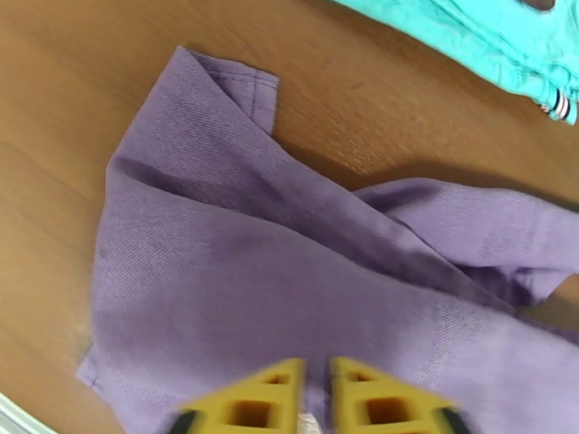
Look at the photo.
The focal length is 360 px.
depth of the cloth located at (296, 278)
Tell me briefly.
151 mm from the camera.
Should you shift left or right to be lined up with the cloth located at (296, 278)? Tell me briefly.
The cloth located at (296, 278)? left.
